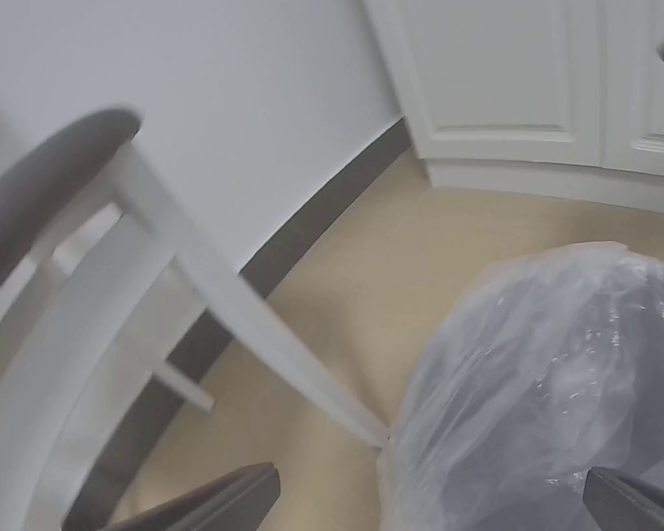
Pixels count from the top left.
depth from camera for the point at (294,53)
Measure in centimeters.
=> 77.2 cm.
How far is the point at (307,196) to the point at (144,221) in centimeters?
=> 68.2 cm.
I need to know: is the point at (307,196) over 200 cm from the camera?
=> No.
Which one's nearer, the point at (350,284) or the point at (577,76)?
=> The point at (577,76).
